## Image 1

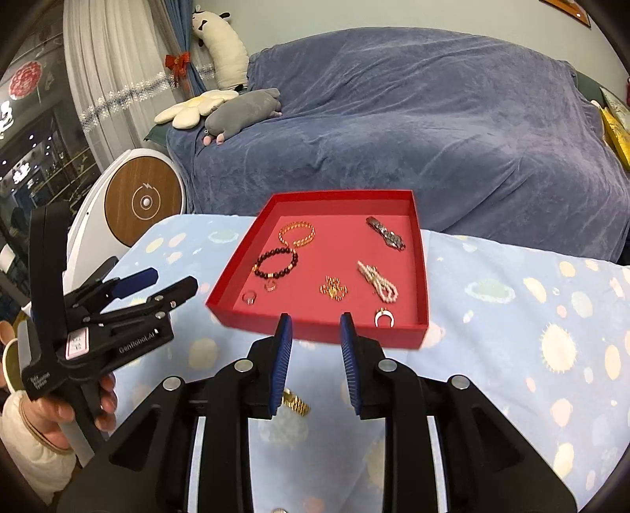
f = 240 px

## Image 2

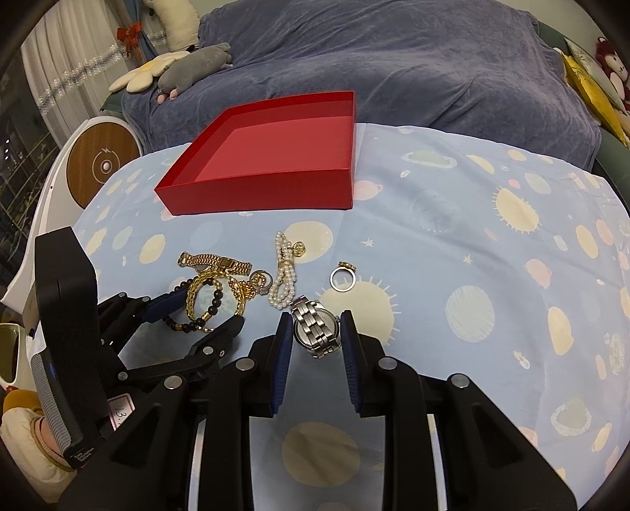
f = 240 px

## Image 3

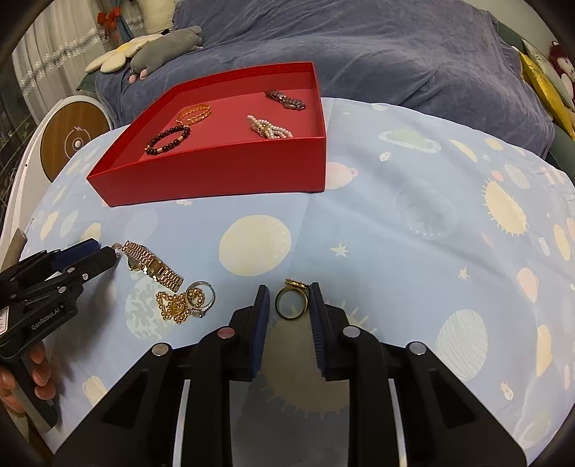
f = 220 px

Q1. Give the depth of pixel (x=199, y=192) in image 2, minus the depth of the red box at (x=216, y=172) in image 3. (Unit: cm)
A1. 8.6

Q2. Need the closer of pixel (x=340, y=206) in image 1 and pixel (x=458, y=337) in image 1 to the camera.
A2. pixel (x=458, y=337) in image 1

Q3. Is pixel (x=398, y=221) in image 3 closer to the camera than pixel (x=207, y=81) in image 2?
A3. Yes.

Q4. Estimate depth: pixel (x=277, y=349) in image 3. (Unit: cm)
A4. 11.1

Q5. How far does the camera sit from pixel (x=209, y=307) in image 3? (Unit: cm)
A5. 12.8

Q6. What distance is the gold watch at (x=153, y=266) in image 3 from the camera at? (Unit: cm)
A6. 14.4

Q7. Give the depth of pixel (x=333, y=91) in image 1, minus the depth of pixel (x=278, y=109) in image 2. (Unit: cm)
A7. 62.7

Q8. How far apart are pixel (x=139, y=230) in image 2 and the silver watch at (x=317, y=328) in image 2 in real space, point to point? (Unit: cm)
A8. 32.0

